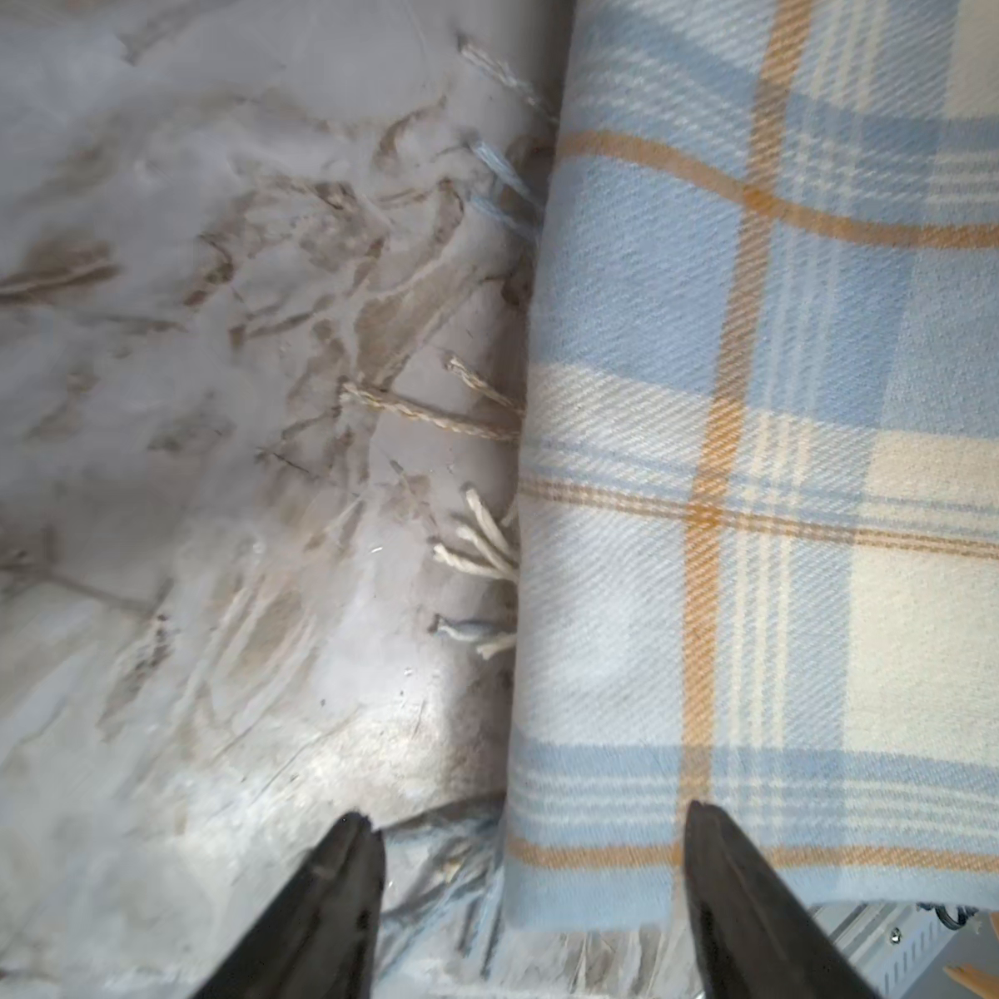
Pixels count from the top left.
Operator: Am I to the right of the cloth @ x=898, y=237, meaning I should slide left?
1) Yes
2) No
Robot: 2)
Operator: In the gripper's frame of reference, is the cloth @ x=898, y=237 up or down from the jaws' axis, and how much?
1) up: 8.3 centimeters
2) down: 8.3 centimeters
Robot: 1)
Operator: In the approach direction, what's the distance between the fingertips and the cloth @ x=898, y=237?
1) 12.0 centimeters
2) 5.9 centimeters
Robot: 1)
